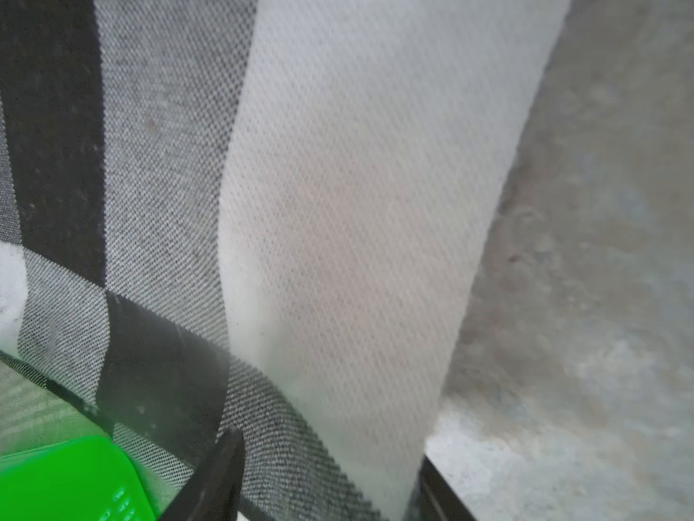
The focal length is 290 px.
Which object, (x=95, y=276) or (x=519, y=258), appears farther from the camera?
(x=95, y=276)

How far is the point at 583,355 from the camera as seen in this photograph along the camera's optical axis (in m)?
0.096

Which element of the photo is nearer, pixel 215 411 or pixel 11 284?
pixel 215 411

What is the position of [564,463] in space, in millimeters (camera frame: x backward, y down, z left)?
(-102, 62, -71)

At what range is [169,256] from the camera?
4.46 inches

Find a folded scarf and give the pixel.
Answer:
(316, 180)

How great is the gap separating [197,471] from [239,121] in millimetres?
92

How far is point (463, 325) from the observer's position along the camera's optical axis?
0.343 ft

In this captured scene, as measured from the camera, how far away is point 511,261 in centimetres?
9.7

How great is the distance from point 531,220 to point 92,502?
26.4 cm

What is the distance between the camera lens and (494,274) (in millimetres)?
99

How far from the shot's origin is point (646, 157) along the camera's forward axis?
84 mm

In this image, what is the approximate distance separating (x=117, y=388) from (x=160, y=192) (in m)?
0.112

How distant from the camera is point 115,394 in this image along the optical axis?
0.484 ft

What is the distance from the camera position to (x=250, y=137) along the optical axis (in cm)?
9.0

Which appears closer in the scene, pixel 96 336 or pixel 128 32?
pixel 128 32

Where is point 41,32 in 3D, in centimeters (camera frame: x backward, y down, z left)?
(-10.9, -8.7, 12.4)
